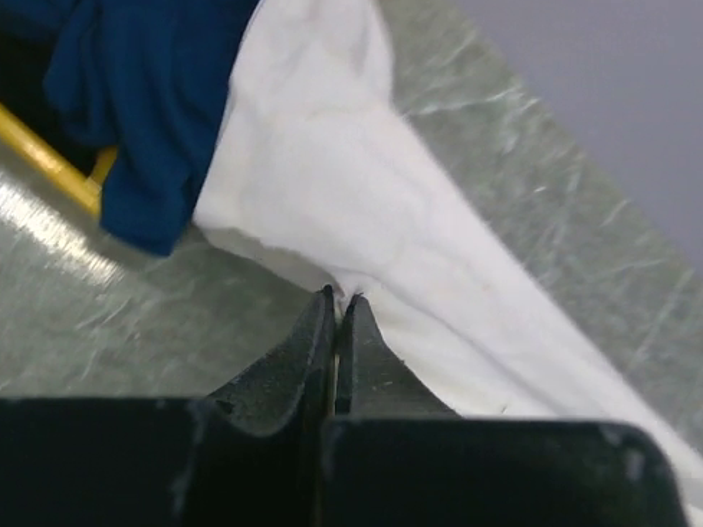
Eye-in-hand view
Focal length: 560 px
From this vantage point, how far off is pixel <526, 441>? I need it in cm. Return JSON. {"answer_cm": 3.3}
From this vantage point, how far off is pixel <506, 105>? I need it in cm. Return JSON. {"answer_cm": 58.9}
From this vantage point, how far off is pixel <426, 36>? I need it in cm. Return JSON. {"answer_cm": 54.4}
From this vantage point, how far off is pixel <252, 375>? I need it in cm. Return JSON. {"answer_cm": 9.2}
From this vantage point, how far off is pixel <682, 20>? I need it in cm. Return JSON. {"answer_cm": 46.5}
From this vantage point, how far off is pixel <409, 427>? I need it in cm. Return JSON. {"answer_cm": 3.3}
